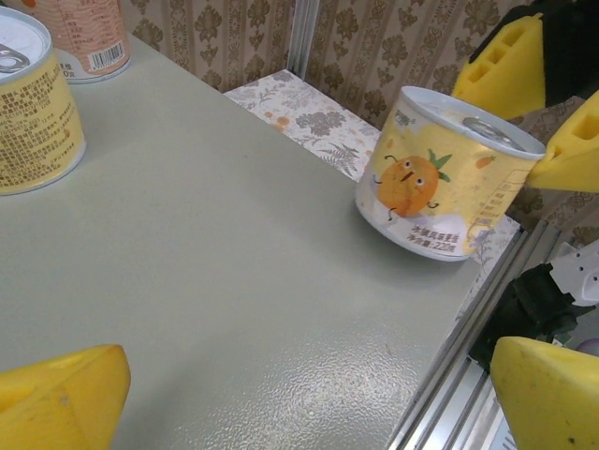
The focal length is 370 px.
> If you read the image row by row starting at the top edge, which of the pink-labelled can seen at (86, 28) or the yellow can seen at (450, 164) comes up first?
the pink-labelled can
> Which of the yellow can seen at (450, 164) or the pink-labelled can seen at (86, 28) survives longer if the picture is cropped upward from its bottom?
the pink-labelled can
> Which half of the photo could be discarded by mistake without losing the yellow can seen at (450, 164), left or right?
left
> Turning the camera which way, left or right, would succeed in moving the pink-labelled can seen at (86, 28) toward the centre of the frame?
left
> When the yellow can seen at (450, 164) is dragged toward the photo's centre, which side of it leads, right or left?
left
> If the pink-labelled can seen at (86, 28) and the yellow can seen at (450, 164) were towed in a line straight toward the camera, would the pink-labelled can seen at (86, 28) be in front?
no
